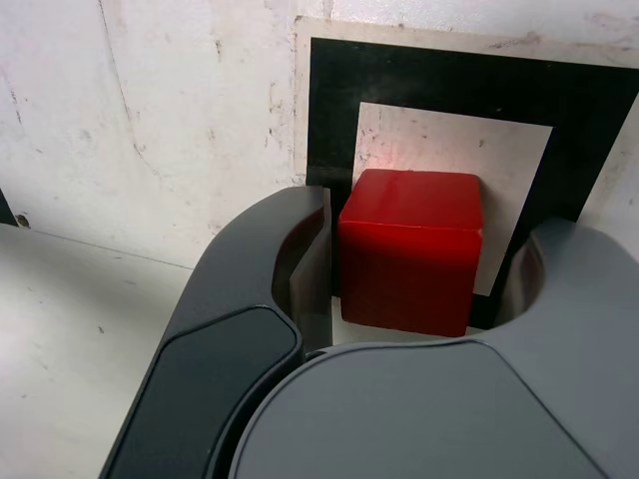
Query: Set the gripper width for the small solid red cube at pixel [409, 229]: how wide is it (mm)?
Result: roughly 39 mm
